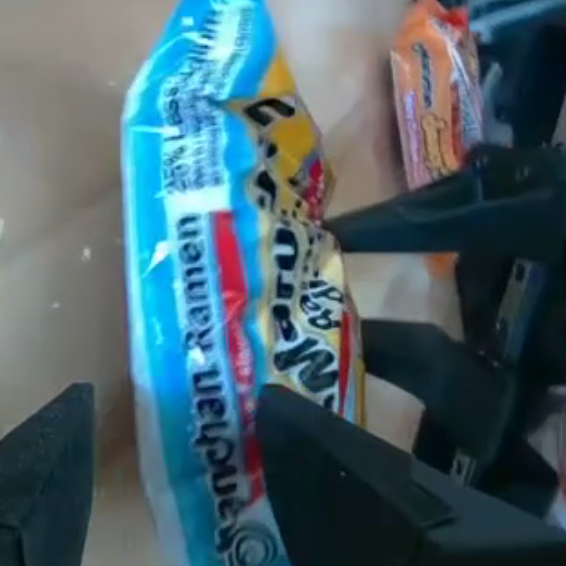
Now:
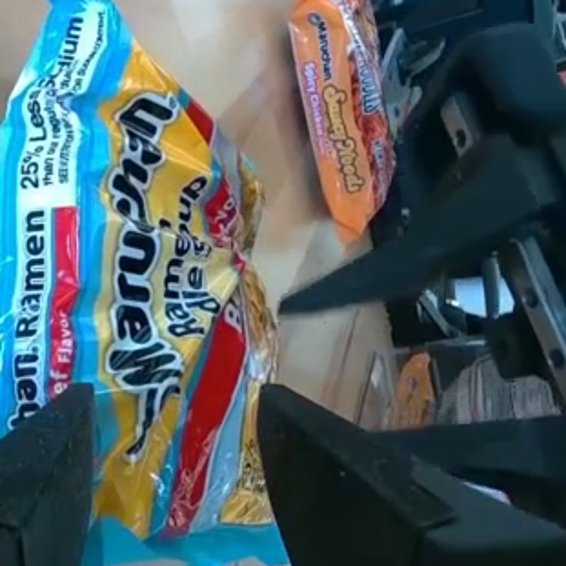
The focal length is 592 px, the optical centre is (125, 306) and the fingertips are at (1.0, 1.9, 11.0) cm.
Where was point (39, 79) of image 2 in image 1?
[170, 75]
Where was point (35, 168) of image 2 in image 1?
[182, 171]
